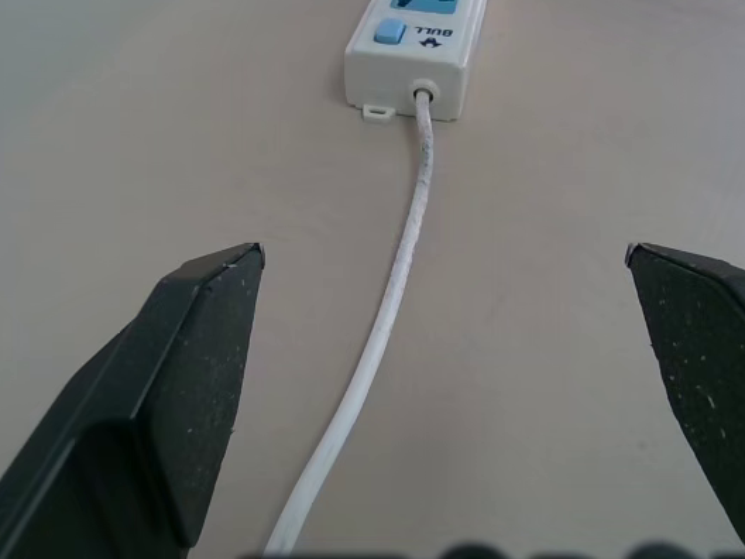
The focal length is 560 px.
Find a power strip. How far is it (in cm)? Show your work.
Position in the image: (414, 40)
Opposite edges: (367, 7), (479, 32)
Span in the image = sqrt((479 - 367)**2 + (32 - 7)**2) = 115 px
Physical span ~ 5.5 cm
Depth = focal length * physical span / span in the image = 560 * 5.5 / 115 = 26.8 cm
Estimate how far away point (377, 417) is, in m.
0.165
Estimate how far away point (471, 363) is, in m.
0.179
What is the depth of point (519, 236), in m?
0.218
